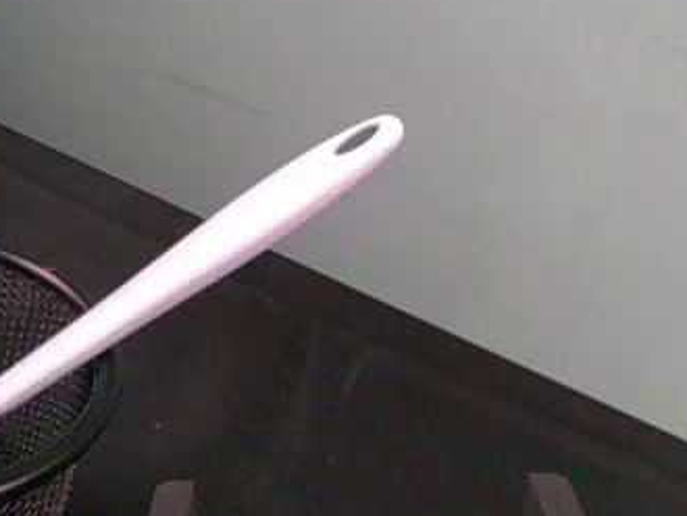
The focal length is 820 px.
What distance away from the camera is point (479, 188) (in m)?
0.73

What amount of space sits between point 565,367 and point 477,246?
14.5cm

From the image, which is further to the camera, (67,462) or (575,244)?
(575,244)

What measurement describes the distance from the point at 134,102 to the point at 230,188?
12.6cm

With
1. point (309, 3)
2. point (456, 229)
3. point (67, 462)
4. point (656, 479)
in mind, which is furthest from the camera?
point (456, 229)

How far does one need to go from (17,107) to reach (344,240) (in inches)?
14.41

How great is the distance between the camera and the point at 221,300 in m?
0.39

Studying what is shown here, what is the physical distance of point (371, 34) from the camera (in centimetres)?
69.8

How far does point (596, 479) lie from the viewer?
1.234 feet

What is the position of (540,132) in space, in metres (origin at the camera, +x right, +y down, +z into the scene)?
(0.166, -0.108, 0.698)

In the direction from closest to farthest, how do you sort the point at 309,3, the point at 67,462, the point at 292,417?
1. the point at 67,462
2. the point at 292,417
3. the point at 309,3

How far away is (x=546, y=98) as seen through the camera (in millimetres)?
684

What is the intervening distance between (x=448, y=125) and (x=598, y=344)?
24.6 centimetres

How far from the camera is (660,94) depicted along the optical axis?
66.0 centimetres

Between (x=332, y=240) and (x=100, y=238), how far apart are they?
1.349 ft

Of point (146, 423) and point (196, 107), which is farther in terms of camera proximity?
point (196, 107)

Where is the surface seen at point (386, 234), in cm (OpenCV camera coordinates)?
(3.9, -2.3, 77.5)

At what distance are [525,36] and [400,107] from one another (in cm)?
12.2

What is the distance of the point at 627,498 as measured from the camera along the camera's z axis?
373 mm

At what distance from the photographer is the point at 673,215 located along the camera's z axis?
700 millimetres

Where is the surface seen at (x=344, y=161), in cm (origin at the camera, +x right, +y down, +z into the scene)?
(0.0, -2.1, 17.8)

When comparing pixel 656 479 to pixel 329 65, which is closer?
pixel 656 479

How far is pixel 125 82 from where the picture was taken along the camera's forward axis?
2.549 ft
